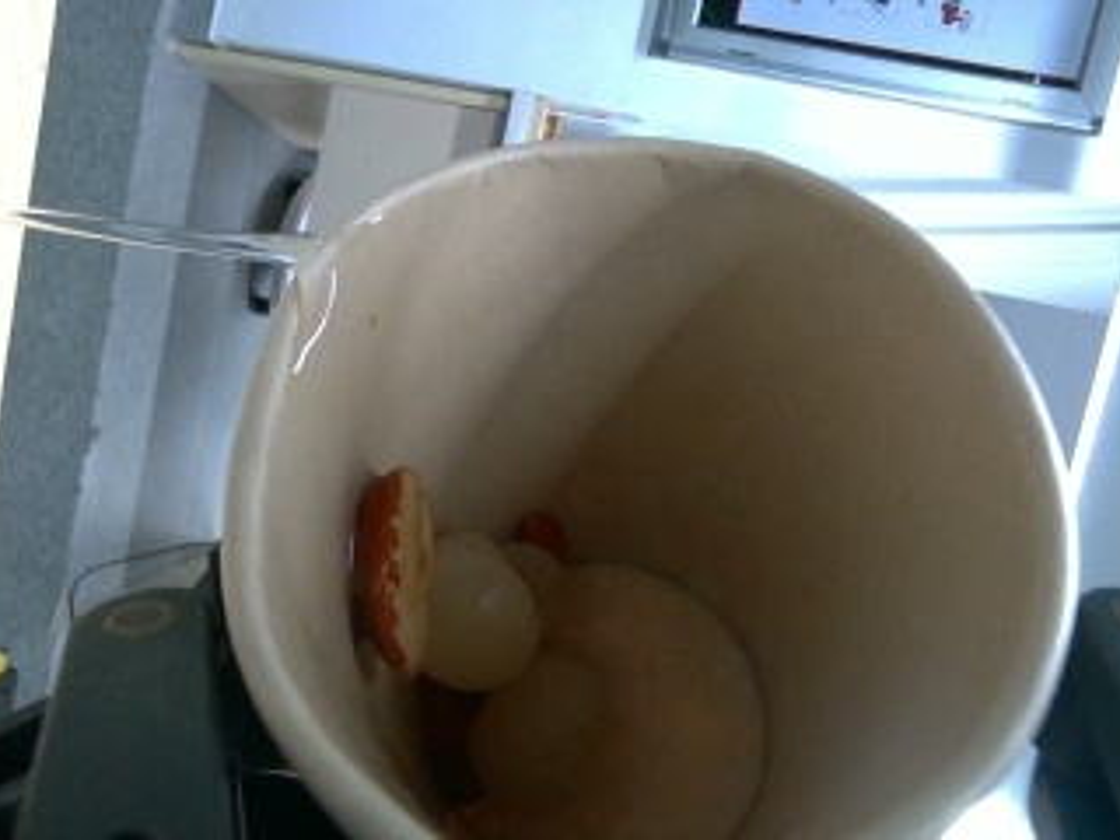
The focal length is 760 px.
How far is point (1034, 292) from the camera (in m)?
1.705
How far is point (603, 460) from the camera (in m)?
0.141
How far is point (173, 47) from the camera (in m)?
1.433
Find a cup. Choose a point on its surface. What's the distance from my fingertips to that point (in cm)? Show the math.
Where the fingertips would meet: pixel (594, 464), depth: about 11.2 cm
Cup: pixel (624, 327), depth: about 11.5 cm
Forward = object depth - fingertip depth = 11.5 - 11.2 = 0.3 cm
Right of the fingertips: about 0.5 cm
Down from the fingertips: about -2.1 cm
Total distance = sqrt(forward^2 + right^2 + down^2) = sqrt(0.3^2 + 0.5^2 + (-2.1)^2) = 2.2 cm
